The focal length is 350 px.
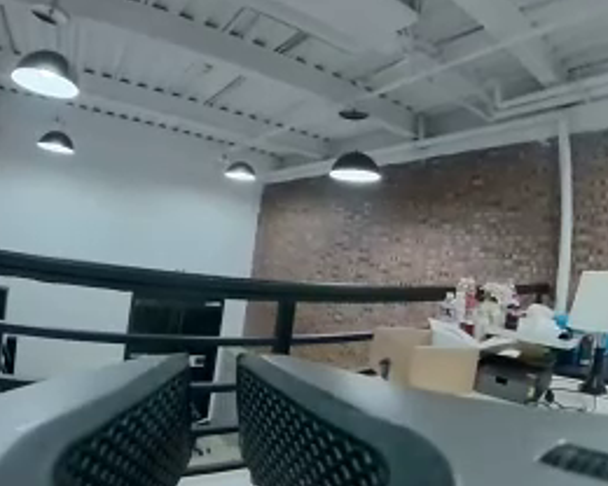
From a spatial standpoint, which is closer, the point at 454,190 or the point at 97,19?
the point at 97,19

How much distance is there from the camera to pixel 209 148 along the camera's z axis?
6.39m

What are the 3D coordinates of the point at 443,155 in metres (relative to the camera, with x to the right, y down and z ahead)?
(1.914, -1.125, 4.712)

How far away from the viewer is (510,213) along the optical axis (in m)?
3.98

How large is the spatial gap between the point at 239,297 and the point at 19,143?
17.122ft

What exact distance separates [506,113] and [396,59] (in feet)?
4.53

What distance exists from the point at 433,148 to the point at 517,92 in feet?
4.42

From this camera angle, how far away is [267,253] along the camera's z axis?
288.29 inches

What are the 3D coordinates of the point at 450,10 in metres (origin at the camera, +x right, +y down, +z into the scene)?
(1.291, -1.820, 2.504)

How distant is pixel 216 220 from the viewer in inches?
261.30

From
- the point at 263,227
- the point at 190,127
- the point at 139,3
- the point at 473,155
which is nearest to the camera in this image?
the point at 139,3

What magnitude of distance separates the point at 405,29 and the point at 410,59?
17.65 inches

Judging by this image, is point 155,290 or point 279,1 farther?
point 279,1

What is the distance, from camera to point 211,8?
250.3 centimetres

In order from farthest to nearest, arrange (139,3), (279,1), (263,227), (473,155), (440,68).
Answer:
(263,227), (473,155), (440,68), (139,3), (279,1)

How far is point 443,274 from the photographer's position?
14.937ft

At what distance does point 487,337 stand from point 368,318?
369.3 centimetres

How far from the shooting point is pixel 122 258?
5.49 meters

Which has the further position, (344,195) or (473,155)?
(344,195)

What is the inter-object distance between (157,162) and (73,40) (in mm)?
2978

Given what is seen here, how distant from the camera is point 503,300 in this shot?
201.8 centimetres

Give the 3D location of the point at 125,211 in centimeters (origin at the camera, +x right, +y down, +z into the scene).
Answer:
(-298.8, -46.2, 544.1)

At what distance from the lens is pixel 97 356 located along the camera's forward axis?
17.366 feet
